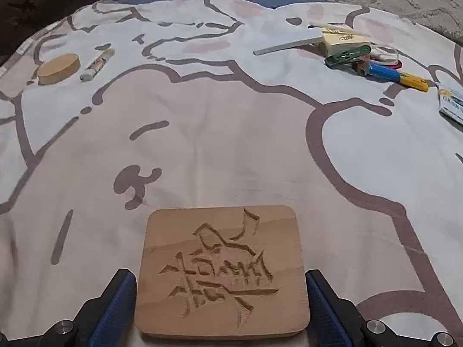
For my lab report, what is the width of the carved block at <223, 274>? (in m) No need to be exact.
0.07 meters.
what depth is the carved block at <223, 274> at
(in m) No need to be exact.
0.10 meters.
